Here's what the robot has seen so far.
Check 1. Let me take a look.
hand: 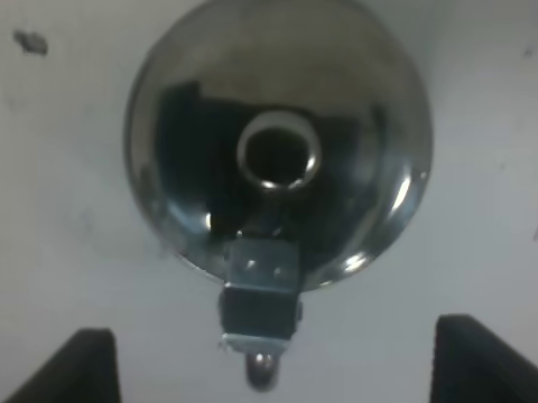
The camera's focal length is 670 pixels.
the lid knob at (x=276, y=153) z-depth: 14 cm
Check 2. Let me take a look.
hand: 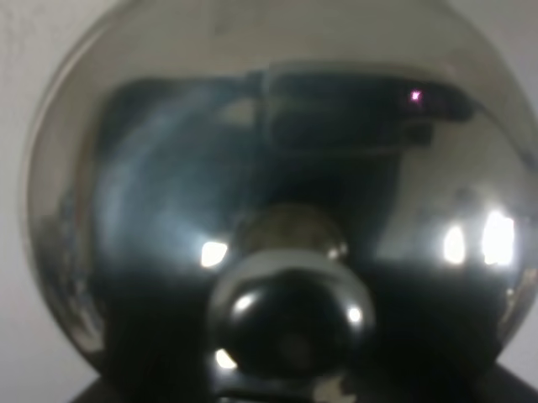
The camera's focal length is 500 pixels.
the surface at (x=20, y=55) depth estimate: 15 cm
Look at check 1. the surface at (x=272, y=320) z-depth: 16 cm
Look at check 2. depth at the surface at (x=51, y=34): 15 cm
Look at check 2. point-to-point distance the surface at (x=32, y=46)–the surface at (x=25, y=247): 7 cm
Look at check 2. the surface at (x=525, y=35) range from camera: 14 cm
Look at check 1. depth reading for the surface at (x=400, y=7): 24 cm
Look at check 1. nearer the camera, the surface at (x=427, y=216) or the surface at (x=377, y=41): the surface at (x=377, y=41)
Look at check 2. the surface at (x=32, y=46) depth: 15 cm
